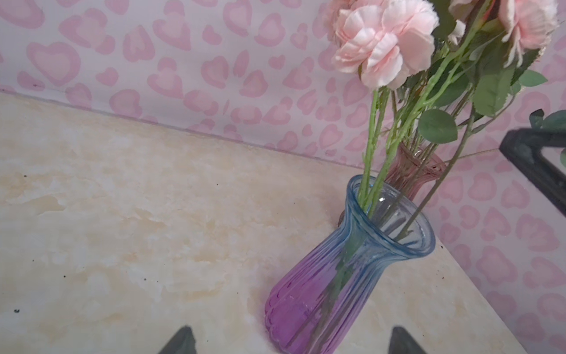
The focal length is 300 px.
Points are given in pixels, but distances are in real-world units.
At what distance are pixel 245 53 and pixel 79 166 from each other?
0.35 metres

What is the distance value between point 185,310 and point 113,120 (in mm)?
369

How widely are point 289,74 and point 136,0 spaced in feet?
1.03

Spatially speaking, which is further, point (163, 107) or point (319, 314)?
point (163, 107)

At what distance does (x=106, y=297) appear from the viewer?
13.29 inches

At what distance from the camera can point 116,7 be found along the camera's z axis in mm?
495

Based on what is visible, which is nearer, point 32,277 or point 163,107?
point 32,277

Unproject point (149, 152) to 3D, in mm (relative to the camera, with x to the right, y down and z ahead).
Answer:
(-237, -40, 535)

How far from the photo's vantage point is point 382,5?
8.00 inches

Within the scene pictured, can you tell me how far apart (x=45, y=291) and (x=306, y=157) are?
1.924ft

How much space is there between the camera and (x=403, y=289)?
1.883 ft

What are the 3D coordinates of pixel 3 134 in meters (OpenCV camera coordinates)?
(-0.396, -0.057, 0.432)

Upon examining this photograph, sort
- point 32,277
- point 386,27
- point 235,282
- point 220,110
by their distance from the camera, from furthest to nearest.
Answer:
point 220,110 → point 235,282 → point 32,277 → point 386,27

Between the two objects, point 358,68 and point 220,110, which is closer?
point 358,68

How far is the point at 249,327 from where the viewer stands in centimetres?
38.4

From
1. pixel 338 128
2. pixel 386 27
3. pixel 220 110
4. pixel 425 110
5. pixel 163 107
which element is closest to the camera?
pixel 386 27

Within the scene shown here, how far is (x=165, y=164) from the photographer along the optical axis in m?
0.53

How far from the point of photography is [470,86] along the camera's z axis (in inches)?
10.94

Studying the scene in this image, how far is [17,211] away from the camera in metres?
0.36

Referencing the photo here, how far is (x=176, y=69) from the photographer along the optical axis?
58.6 cm

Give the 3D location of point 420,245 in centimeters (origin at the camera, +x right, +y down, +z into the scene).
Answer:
(13.1, 6.1, 28.1)

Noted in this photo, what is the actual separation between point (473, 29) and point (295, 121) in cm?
54.4

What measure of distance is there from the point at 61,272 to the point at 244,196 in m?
0.29
